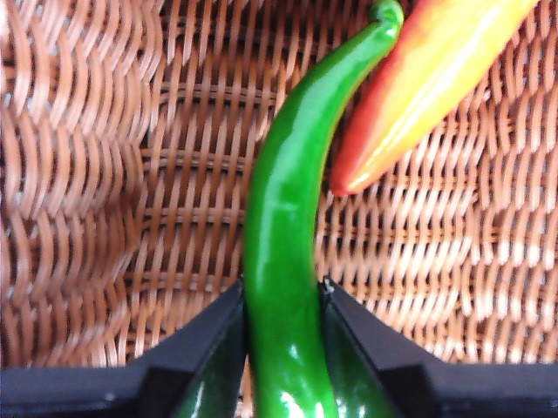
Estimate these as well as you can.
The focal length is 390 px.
> Nearer to camera: the carrot at (426, 78), or the pepper at (284, 262)? Use a full sentence.
Of the carrot at (426, 78) and the pepper at (284, 262), the shallower in depth is the pepper.
> Nearer to camera: the point at (329, 216), or the point at (64, 374)? Use a full sentence.
Of the point at (329, 216) and the point at (64, 374), the shallower in depth is the point at (64, 374).
> Nearer to camera: the point at (159, 64), or the point at (10, 192)? Use a full sentence.
Of the point at (159, 64) and the point at (10, 192), the shallower in depth is the point at (10, 192).
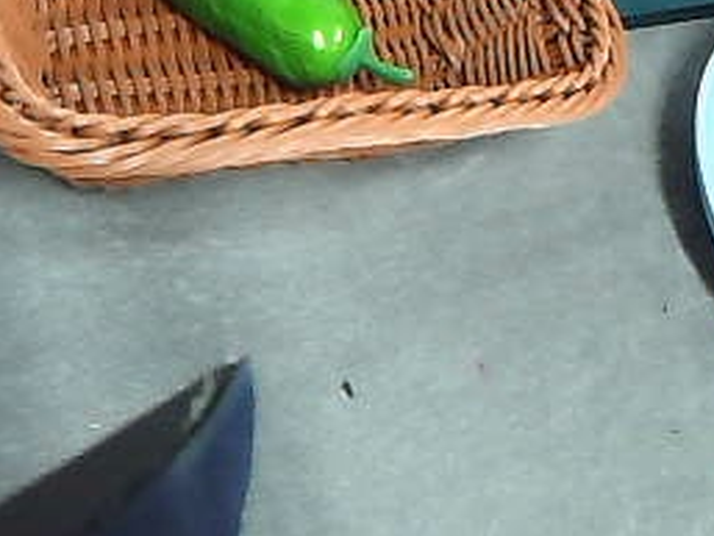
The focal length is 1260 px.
> Nearer to camera: the point at (651, 126), or the point at (645, 467)? Use a full sentence.
Of the point at (651, 126) and the point at (645, 467), the shallower in depth is the point at (645, 467).
